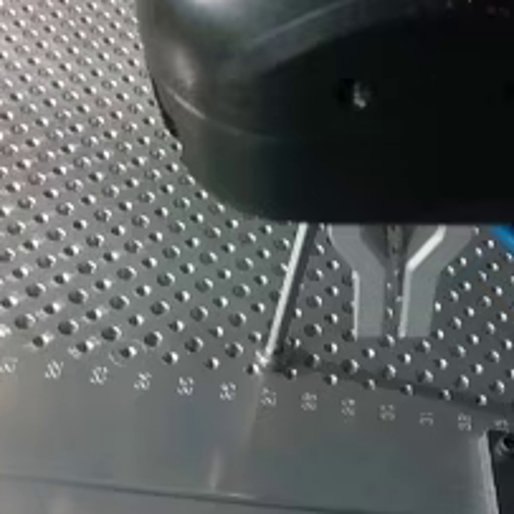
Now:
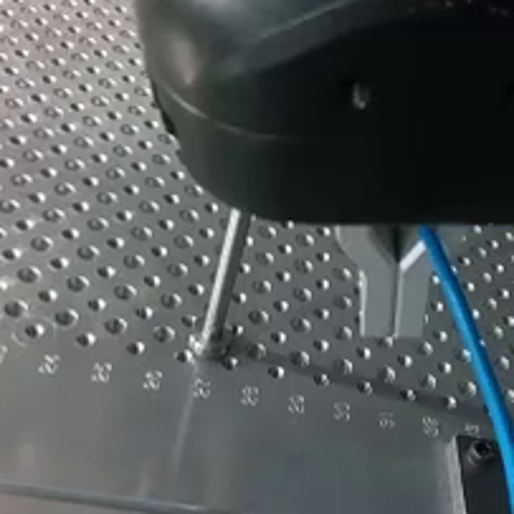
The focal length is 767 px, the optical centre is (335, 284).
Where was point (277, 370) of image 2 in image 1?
[330, 378]
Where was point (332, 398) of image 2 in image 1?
[379, 401]
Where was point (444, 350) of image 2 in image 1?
[476, 352]
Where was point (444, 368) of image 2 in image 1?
[476, 369]
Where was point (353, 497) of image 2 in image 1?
[399, 487]
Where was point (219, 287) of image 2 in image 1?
[282, 306]
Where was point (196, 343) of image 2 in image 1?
[261, 357]
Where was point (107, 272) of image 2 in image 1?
[182, 295]
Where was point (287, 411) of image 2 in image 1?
[340, 414]
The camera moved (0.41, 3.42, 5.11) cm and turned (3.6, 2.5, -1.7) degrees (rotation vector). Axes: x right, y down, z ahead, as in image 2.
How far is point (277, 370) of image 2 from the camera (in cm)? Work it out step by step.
Match in image 1: (330, 378)
Lens distortion: small
Without the rotation = (330, 378) rotated by (-3.6, -2.5, 1.7) degrees = (293, 427)
Disparity in y = 427 - 370 = 57 px
Pixels from centre = 427 - 284 = 143 px
Depth = (focal length * move down - pixels from centre * move ahead) / disparity = (767 * 3.42 - 143 * 5.11) / 57 = (2623.14 - 730.73) / 57 = 1892.41 / 57 = 33.2 cm
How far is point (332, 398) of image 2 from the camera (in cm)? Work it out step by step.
Match in image 1: (379, 401)
Lens distortion: small
Without the rotation = (379, 401) rotated by (-3.6, -2.5, 1.7) degrees = (342, 451)
Disparity in y = 451 - 398 = 53 px
Pixels from centre = 451 - 284 = 167 px
Depth = (focal length * move down - pixels from centre * move ahead) / disparity = (767 * 3.42 - 167 * 5.11) / 53 = (2623.14 - 853.37) / 53 = 1769.77 / 53 = 33.4 cm
